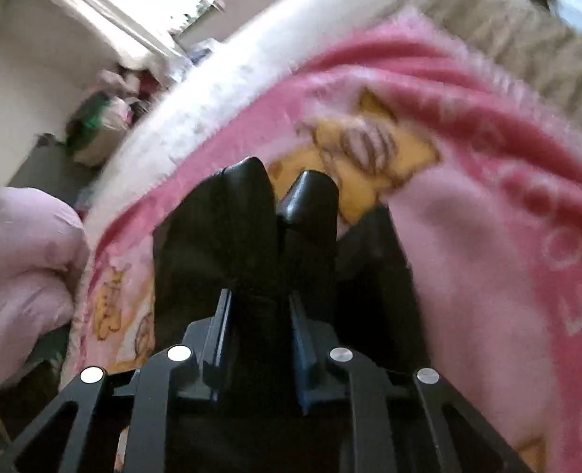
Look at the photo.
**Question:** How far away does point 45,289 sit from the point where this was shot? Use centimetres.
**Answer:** 67.0 centimetres or so.

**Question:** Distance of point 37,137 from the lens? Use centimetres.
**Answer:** Point 37,137 sits about 150.9 centimetres away.

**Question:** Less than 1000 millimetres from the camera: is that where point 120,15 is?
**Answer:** no

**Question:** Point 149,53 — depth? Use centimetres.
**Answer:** The depth is 184.4 centimetres.

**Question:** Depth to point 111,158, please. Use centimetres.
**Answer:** Close to 164.4 centimetres.

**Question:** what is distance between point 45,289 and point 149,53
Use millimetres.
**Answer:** I get 2127 millimetres.

